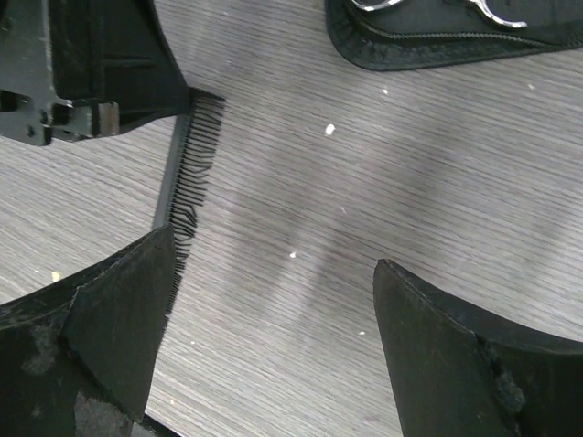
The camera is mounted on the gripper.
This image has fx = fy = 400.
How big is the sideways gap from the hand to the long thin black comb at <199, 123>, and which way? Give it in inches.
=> Around 1.5 inches left.
